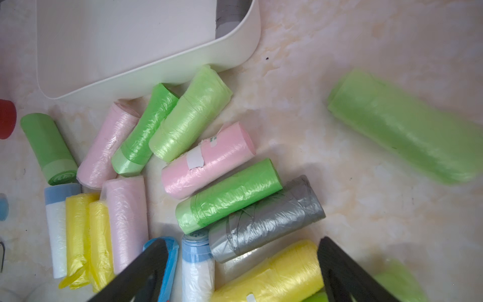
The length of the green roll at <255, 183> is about 0.15 meters.
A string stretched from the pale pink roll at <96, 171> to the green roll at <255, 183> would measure 0.26 meters.
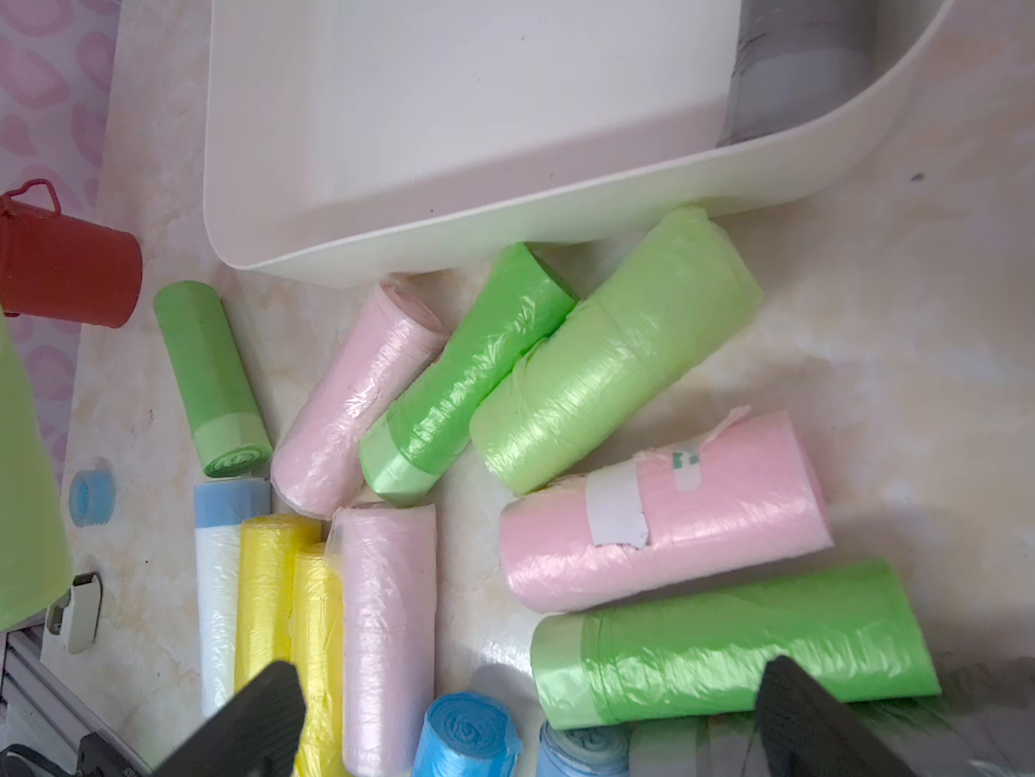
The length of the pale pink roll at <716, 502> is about 0.13 meters.
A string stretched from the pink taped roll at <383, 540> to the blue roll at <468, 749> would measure 0.10 meters.
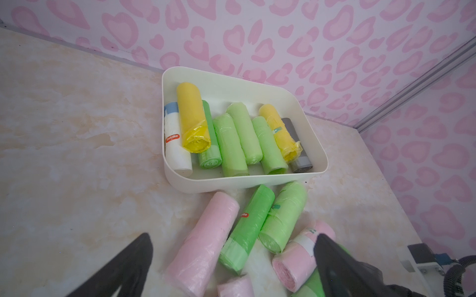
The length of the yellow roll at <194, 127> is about 0.13 meters.
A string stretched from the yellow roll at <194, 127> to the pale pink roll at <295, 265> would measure 0.26 meters.
